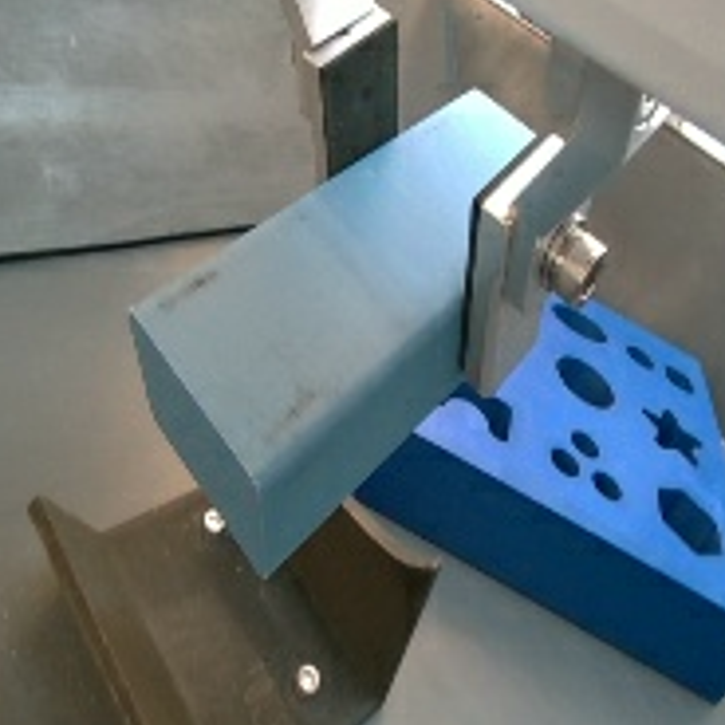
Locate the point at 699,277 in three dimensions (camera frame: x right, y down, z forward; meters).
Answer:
(0.310, -0.059, 0.550)

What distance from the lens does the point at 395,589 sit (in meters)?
0.248

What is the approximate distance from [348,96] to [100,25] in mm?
370

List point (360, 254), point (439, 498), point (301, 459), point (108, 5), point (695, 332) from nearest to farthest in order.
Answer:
point (301, 459) → point (360, 254) → point (439, 498) → point (108, 5) → point (695, 332)

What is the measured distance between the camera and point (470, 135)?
15.2cm

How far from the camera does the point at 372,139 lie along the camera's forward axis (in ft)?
0.501

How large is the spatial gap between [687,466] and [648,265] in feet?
0.767

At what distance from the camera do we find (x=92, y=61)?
1.425ft

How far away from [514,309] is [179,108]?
41.0 cm

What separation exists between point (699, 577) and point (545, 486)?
91mm

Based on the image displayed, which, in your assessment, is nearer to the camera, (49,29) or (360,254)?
(360,254)

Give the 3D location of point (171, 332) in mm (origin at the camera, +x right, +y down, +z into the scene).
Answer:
(-35, -4, 114)

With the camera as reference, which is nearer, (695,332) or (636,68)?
(636,68)

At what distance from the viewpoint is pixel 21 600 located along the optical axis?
0.259 meters

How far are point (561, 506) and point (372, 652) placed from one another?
12.3cm

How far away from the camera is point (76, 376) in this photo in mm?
348

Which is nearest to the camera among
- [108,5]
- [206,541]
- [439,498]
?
[206,541]

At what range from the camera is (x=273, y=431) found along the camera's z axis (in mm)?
104

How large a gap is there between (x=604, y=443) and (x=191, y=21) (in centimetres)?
38.5

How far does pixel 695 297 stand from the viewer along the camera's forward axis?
55.1 centimetres

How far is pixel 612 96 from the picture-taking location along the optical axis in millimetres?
97

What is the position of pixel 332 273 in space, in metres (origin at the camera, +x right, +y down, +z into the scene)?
(-0.006, -0.013, 0.124)
